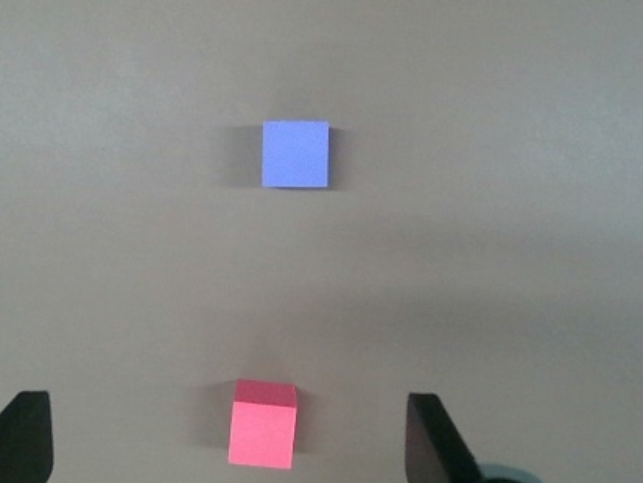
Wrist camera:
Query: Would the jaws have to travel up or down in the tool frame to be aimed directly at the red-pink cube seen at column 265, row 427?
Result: down
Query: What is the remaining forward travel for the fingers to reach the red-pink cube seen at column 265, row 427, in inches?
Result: 15.4
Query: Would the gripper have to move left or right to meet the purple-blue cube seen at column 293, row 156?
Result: right
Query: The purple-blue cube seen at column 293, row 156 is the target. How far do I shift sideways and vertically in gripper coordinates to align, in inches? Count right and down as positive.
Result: [1.4, -2.6]
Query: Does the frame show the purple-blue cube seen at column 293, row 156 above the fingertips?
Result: yep
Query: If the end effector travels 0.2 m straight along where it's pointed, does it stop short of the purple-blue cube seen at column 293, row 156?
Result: yep
